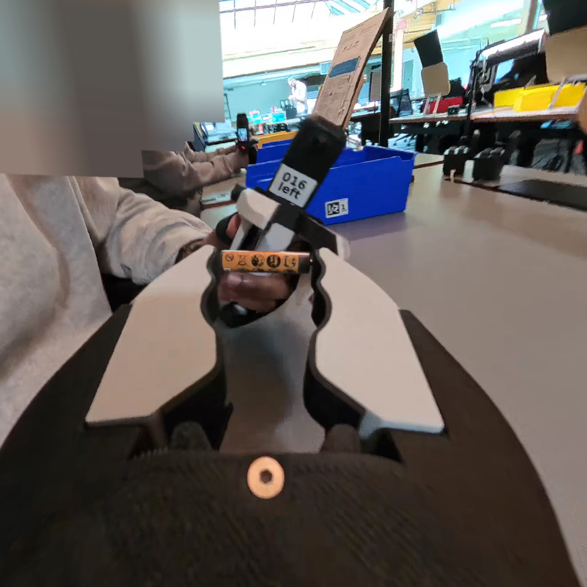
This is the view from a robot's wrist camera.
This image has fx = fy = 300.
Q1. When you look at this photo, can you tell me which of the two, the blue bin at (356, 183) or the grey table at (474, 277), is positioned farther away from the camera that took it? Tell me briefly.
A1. the blue bin

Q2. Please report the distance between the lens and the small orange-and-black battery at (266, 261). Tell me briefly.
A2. 140 millimeters from the camera.

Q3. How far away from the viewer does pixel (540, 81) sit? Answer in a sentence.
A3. The camera is 2239 millimeters from pixel (540, 81).

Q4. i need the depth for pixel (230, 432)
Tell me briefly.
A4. 223 millimeters, roughly.

